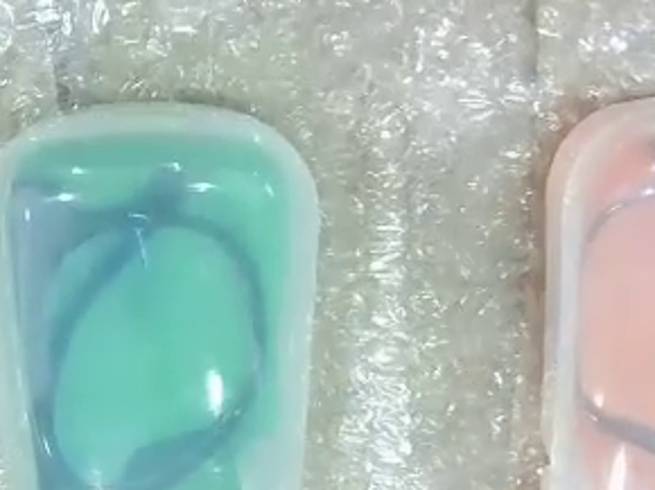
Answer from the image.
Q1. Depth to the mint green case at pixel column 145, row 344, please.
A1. Estimated at 0.152 metres.

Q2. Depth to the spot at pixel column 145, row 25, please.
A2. Estimated at 0.149 metres.

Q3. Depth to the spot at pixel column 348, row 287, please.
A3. Estimated at 0.169 metres.

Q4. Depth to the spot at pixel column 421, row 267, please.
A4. Estimated at 0.169 metres.

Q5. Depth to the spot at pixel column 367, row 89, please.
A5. Estimated at 0.157 metres.

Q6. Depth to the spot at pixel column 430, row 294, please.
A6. Estimated at 0.171 metres.

